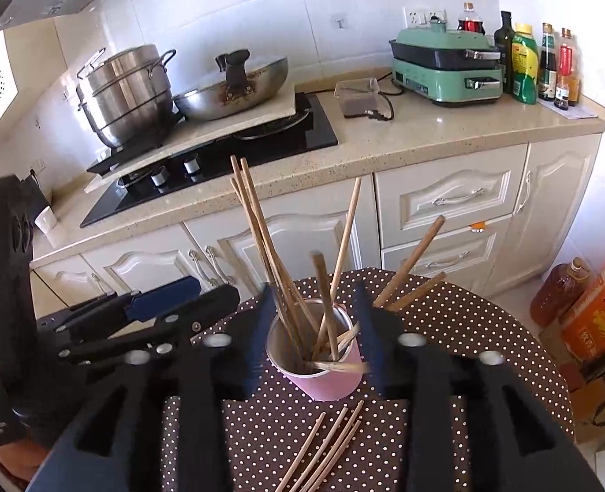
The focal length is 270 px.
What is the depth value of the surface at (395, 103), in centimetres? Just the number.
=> 61.2
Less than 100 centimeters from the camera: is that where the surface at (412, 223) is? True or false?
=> True.
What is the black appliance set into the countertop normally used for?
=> Cooking food
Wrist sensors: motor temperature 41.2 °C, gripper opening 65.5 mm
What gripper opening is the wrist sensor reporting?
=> 65.5 mm
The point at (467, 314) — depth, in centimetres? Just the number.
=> 30.0
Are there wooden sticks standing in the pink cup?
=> Yes, several
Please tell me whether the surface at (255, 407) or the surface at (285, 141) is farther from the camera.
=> surface at (285, 141)
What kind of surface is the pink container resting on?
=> It is on a round table with a dark, white-dotted covering.
